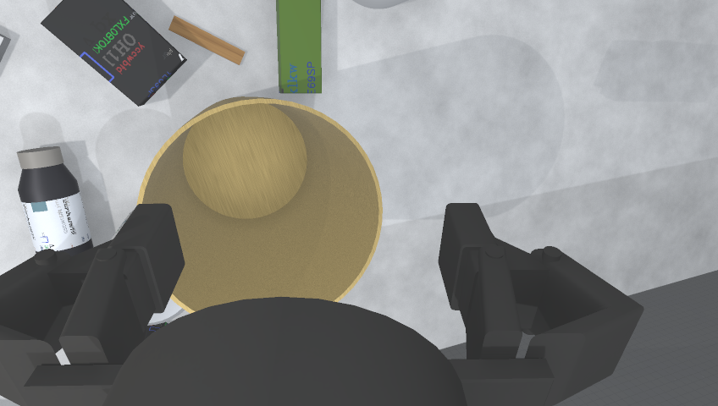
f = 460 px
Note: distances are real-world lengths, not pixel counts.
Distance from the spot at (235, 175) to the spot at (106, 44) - 151 mm
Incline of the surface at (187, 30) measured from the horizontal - 0 deg
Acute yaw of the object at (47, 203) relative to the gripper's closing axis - 85 deg
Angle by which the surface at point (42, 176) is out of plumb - 64 deg
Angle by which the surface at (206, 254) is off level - 89 deg
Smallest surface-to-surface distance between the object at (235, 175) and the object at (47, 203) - 83 mm
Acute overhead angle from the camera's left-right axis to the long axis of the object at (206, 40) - 27 deg
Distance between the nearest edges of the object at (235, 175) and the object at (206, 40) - 28 mm
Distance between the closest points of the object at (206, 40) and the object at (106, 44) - 8 mm
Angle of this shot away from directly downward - 22 deg
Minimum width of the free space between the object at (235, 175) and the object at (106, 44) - 37 mm
